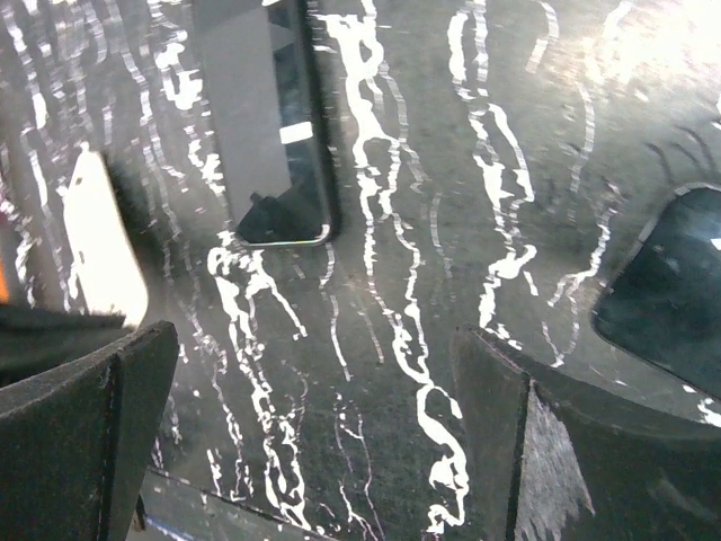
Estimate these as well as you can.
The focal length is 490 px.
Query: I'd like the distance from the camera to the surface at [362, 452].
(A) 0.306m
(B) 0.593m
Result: (A)
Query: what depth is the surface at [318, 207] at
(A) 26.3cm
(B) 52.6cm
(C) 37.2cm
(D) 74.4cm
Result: (A)
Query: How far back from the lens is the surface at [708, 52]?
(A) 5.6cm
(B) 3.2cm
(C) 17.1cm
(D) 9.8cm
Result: (C)
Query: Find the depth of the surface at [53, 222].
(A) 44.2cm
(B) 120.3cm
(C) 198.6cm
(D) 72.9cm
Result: (A)
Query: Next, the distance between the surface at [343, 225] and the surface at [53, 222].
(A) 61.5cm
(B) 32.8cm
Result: (B)
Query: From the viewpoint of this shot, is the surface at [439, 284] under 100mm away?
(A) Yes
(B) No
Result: (B)
